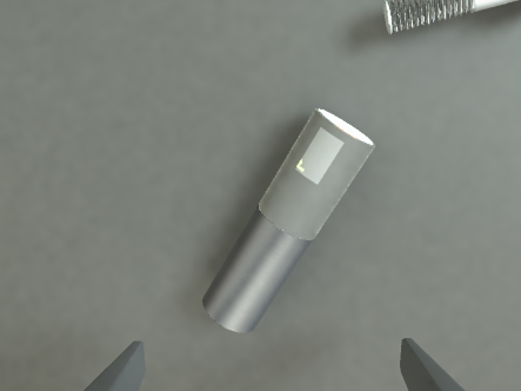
Question: Distance from the jaw tips to the surface at x=465, y=184 along the approach axis?
Answer: 1.7 centimeters.

Question: Quick one: lateral offset from the jaws to the battery near x=286, y=220?
Answer: Right 0.4 centimeters.

Question: Relative to the gripper, is the surface at x=465, y=184 on the left?
[A] No
[B] Yes
Answer: A

Question: left/right + up/down from the tool axis to the surface at x=375, y=221
[A] right 3.0 centimeters, down 3.2 centimeters
[B] left 3.0 centimeters, down 3.2 centimeters
[C] left 3.0 centimeters, up 3.2 centimeters
[D] right 3.0 centimeters, up 3.2 centimeters
Answer: D

